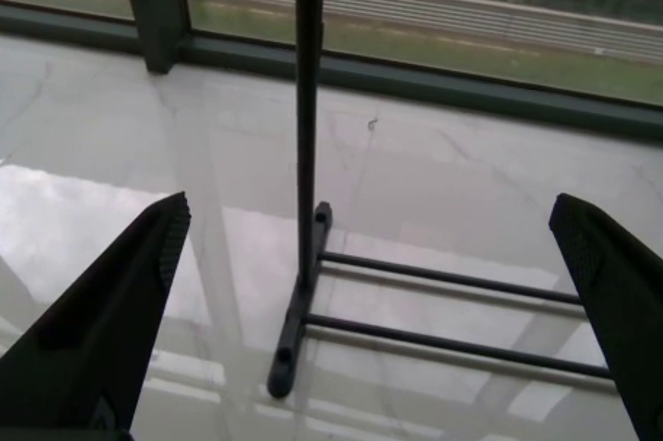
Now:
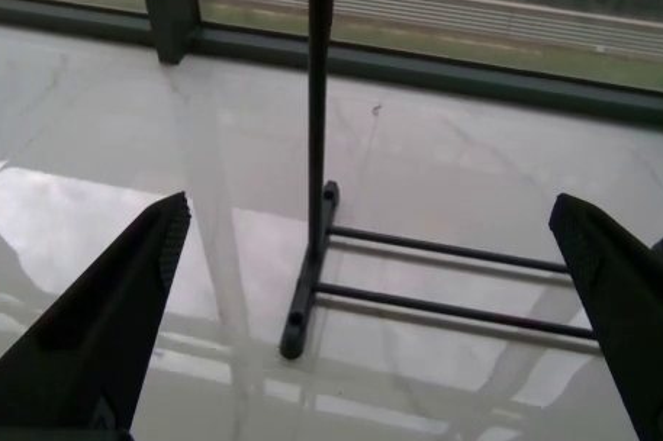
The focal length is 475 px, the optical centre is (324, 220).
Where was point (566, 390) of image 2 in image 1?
[568, 431]
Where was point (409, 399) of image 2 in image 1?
out of view
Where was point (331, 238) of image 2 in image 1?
[323, 264]
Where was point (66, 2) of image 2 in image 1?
[51, 7]
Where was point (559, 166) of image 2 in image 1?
[560, 184]
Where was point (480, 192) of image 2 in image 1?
[479, 212]
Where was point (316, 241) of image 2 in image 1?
[307, 268]
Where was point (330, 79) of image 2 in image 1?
[322, 92]
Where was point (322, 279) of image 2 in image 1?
[313, 309]
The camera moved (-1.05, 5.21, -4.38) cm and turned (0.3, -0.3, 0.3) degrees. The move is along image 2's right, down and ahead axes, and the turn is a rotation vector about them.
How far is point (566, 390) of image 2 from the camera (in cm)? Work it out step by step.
In image 1: (568, 431)
Lens distortion: small
Corrected for the turn = (568, 431) rotated by (-0.3, 0.3, -0.3) degrees = (573, 433)
Disparity in y = 433 - 390 = 43 px
Pixels from centre = 433 - 220 = 213 px
Depth = (focal length × move down - pixels from centre × move ahead) / disparity = (475 × 5.21 - 213 × (-4.38)) / 43 = (2474.75 - (-932.94)) / 43 = 3407.69 / 43 = 79.2 cm
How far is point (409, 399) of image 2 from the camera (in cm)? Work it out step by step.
In image 1: out of view, so can't triangulate
Depth ≈ 76.8 cm
